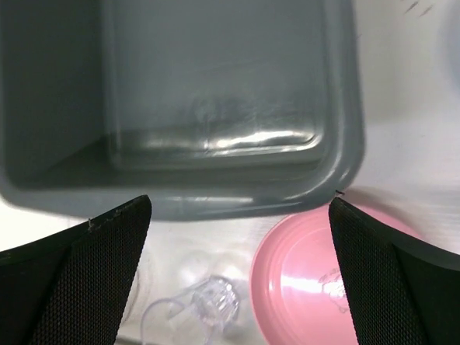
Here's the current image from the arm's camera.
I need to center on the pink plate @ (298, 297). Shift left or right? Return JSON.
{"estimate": "right"}
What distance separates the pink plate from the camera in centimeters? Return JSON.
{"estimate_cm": 33.9}
